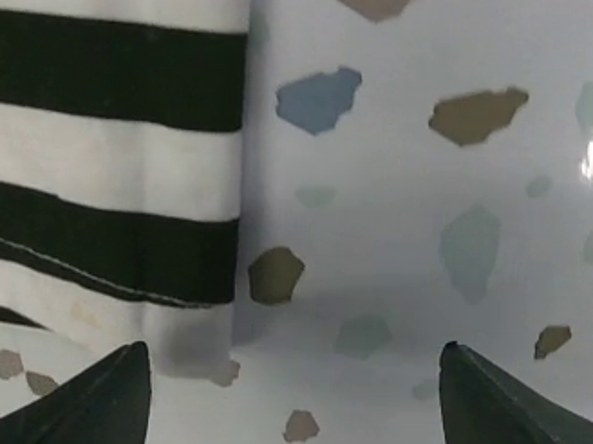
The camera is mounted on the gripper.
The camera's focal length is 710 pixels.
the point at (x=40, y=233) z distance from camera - 16.3 centimetres
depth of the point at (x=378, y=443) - 17.5 centimetres
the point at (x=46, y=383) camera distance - 19.1 centimetres
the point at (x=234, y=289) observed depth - 16.0 centimetres
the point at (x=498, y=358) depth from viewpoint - 16.1 centimetres
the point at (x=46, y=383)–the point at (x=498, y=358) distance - 11.9 centimetres
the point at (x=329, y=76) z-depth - 14.7 centimetres
